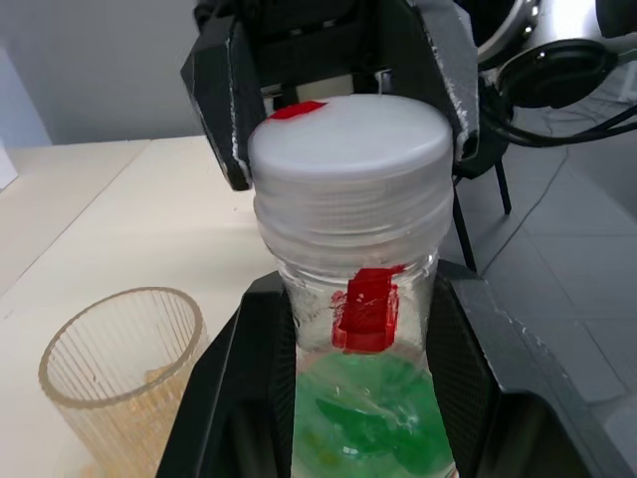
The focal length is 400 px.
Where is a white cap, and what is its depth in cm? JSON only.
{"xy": [352, 169], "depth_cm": 5.7}
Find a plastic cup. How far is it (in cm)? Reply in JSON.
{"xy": [115, 400], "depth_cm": 15.2}
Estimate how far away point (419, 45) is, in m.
0.083
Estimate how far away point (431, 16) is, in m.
0.083
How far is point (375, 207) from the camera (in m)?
0.061
